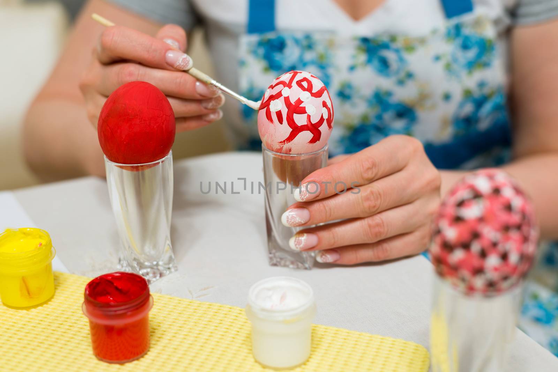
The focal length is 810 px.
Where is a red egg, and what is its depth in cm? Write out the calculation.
Pixel: (136, 124)
Edges: (126, 163), (147, 82)
Size in pixels = sqrt((147 - 126)^2 + (163 - 82)^2) = 84 px
Physical size: about 4.9 cm
Depth = focal length * physical size / size in pixels = 810 * 4.9 / 84 = 47.3 cm
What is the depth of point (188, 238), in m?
0.570
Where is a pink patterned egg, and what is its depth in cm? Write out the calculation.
Pixel: (484, 234)
Edges: (474, 292), (496, 169)
Size in pixels = sqrt((496 - 474)^2 + (292 - 169)^2) = 125 px
Physical size: about 5.7 cm
Depth = focal length * physical size / size in pixels = 810 * 5.7 / 125 = 36.9 cm
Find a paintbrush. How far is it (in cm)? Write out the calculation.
Pixel: (195, 73)
Edges: (91, 14), (258, 108)
Size in pixels = sqrt((258 - 91)^2 + (108 - 14)^2) = 192 px
Physical size: about 12.6 cm
Depth = focal length * physical size / size in pixels = 810 * 12.6 / 192 = 53.2 cm
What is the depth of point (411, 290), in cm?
50.5
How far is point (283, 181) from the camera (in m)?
0.515
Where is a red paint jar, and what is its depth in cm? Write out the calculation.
Pixel: (119, 316)
Edges: (117, 273), (121, 362)
Size in pixels = sqrt((121 - 117)^2 + (362 - 273)^2) = 89 px
Physical size: about 4.7 cm
Depth = focal length * physical size / size in pixels = 810 * 4.7 / 89 = 42.8 cm
